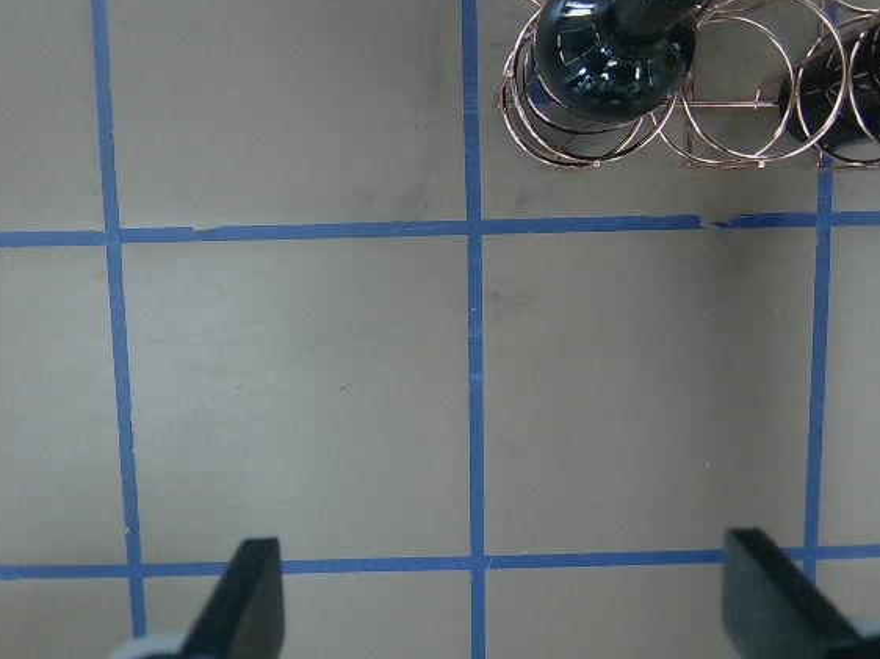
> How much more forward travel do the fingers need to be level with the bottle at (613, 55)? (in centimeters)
15.2 cm
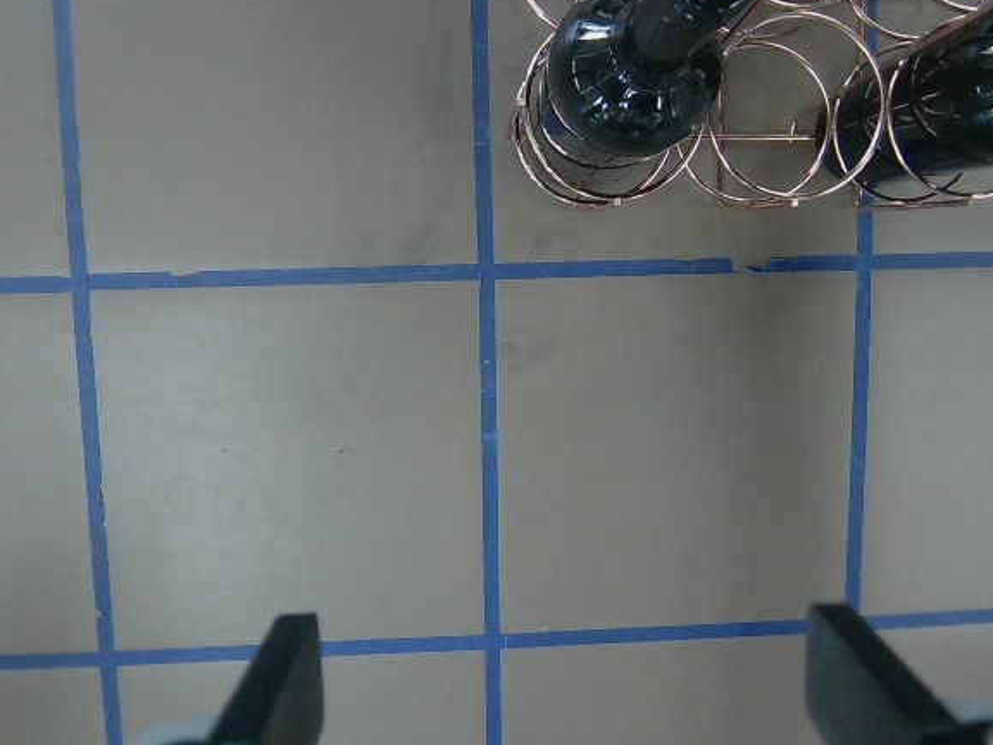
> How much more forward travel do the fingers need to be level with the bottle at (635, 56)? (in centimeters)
14.1 cm
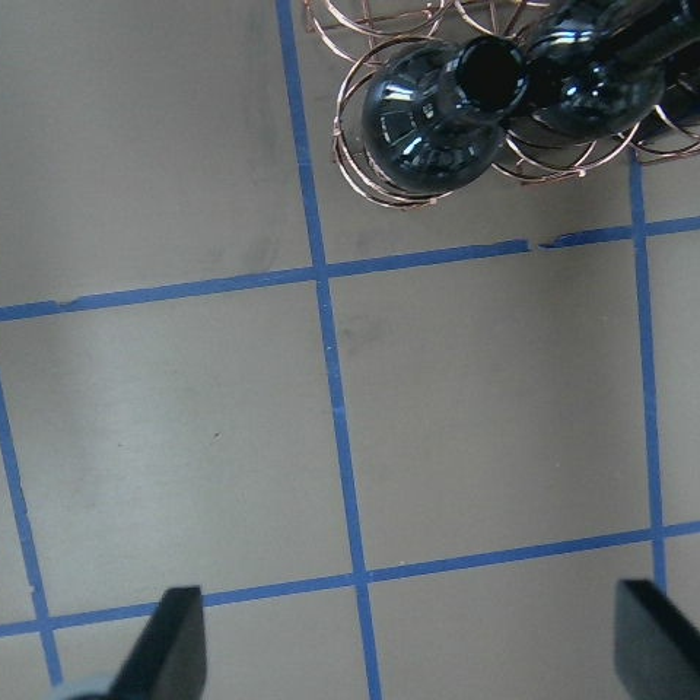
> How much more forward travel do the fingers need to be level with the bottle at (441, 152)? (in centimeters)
17.6 cm
